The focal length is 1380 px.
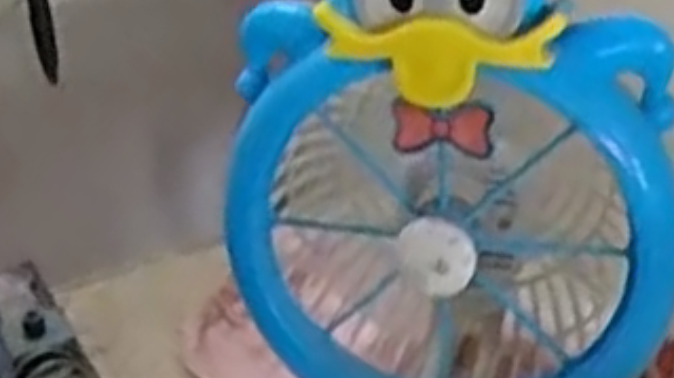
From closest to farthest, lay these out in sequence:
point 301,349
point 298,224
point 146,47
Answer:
point 301,349 < point 298,224 < point 146,47

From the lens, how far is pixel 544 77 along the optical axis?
64.3 centimetres

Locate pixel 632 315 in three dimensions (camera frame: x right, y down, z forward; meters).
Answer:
(0.147, 0.063, 0.696)

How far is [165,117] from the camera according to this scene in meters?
1.386

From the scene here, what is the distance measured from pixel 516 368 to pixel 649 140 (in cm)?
17.3

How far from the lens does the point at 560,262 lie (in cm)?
80.1

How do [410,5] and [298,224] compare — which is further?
[298,224]

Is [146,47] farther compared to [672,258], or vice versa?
[146,47]

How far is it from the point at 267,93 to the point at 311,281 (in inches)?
6.35

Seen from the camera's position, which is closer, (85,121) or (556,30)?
(556,30)

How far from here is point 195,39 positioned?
132.9 centimetres

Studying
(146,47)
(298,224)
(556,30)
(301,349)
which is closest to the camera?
(556,30)

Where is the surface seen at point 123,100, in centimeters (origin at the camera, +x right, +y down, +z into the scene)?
(-21.2, -8.8, 135.7)

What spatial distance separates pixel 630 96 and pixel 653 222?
0.067 m

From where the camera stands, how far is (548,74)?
0.640 meters

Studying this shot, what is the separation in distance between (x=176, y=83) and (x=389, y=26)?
739mm

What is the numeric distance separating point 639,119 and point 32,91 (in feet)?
2.482

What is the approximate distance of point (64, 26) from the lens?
124.9 centimetres

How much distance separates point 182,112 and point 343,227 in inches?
23.20

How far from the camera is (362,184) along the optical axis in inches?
32.42

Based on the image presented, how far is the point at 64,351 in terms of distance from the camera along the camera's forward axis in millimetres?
583

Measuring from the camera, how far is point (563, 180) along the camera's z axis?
803 millimetres

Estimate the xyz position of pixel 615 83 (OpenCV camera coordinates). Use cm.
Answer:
(13.0, -5.0, 65.1)
